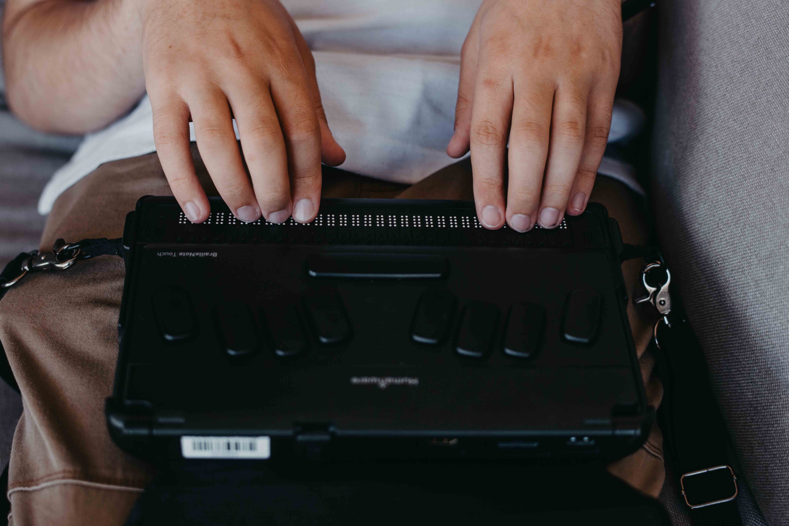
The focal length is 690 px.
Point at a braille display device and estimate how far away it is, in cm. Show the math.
Position in the image: (375, 338)
Edge pixels: (122, 330), (631, 342)
Size in pixels = √((631 - 122)² + (342 - 330)²) = 509 px
Real size ≈ 23.7 cm
Depth = focal length × real size / size in pixels = 690 × 23.7 / 509 = 32.1 cm
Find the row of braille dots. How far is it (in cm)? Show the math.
Position in the image: (364, 218)
Edge pixels: (178, 218), (566, 221)
Size in pixels = √((566 - 178)² + (221 - 218)²) = 388 px
Real size ≈ 20.5 cm
Depth = focal length × real size / size in pixels = 690 × 20.5 / 388 = 36.5 cm
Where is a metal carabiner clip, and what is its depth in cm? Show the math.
Position in the image: (657, 295)
Edge pixels: (653, 262), (659, 345)
Size in pixels = √((659 - 653)² + (345 - 262)²) = 83 px
Real size ≈ 4.5 cm
Depth = focal length × real size / size in pixels = 690 × 4.5 / 83 = 37.4 cm
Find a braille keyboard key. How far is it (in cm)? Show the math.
Position in the image: (477, 330)
Edge pixels: (469, 356), (486, 302)
Size in pixels = √((486 - 469)² + (356 - 302)²) = 57 px
Real size ≈ 2.7 cm
Depth = focal length × real size / size in pixels = 690 × 2.7 / 57 = 32.7 cm
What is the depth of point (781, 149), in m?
0.349
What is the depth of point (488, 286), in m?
0.343
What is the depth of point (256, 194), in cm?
33.5
